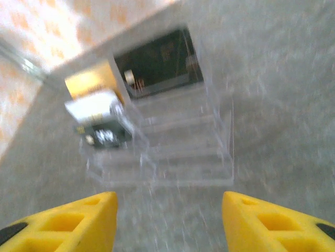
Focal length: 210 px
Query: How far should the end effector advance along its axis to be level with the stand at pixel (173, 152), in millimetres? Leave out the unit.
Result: 149
